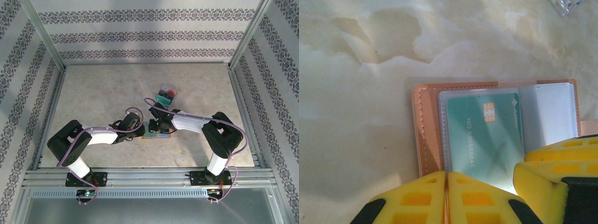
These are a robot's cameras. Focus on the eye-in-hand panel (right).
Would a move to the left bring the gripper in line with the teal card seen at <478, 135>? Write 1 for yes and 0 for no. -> 0
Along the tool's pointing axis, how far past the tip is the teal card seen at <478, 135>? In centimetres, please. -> 1.8 centimetres
